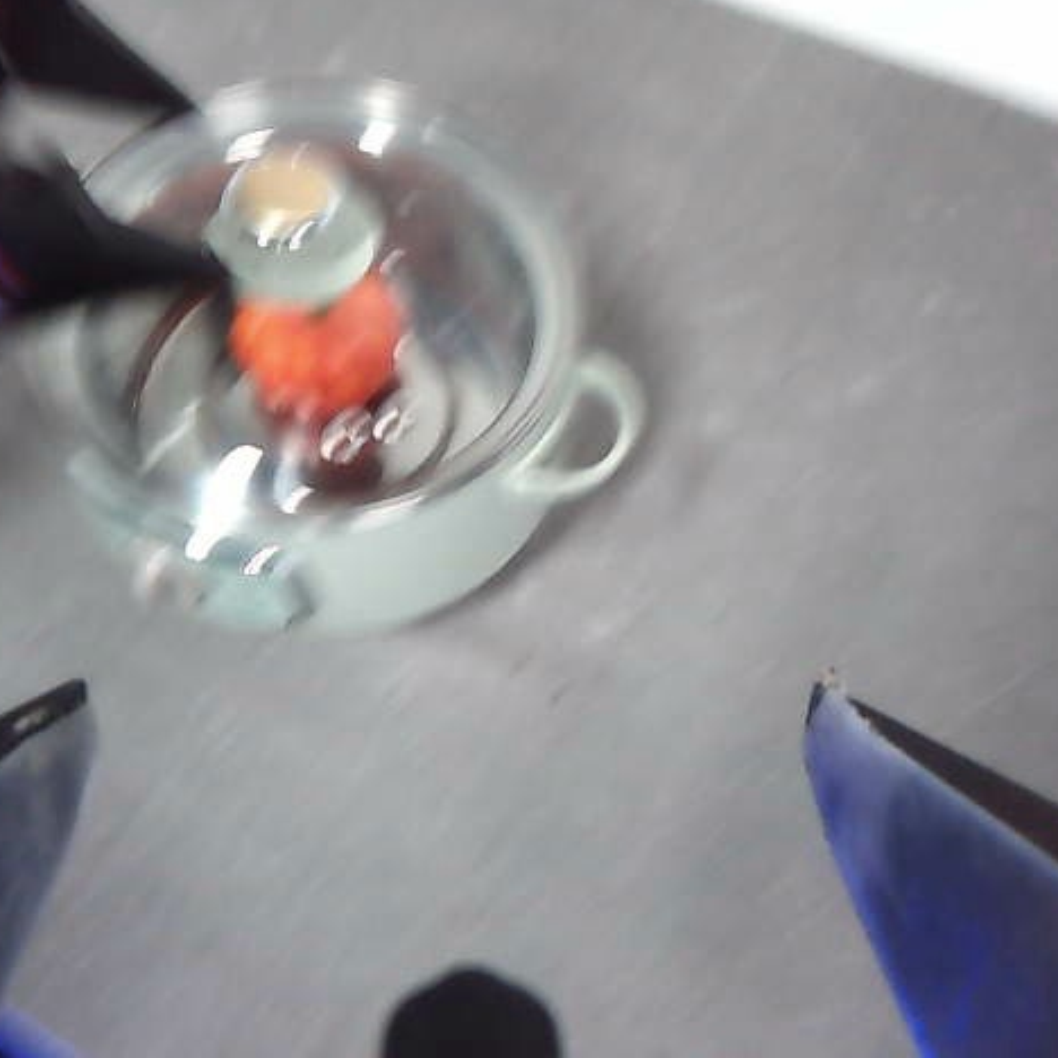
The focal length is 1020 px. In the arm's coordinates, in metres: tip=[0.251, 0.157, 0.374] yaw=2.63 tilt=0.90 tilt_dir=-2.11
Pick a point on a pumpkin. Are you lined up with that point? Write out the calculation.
Pumpkin: pixel (319, 351)
Where the gripper would land if lowered vertically: (415, 985)
Gap right in the image: about -0.051 m
Gap up in the image: about 0.249 m
Image right, in the arm's axes = (cos(yaw), sin(yaw)) = (cos(2.63), sin(2.63)) = (-0.872, 0.490)
Image up, in the arm's axes = (-sin(yaw), cos(yaw)) = (-0.490, -0.872)
Move = gap right * image right + gap up * image up = -0.051 * (-0.872, 0.490) + 0.249 * (-0.490, -0.872) = (-0.078, -0.242) m
Target = tip + move = (0.251, 0.157) + (-0.078, -0.242) = (0.173, -0.085) m
Length of the move = sqrt((-0.078)^2 + (-0.242)^2) = 0.254 m
Lined up (within 0.02 m)? 0.254 >= 0.02, so no
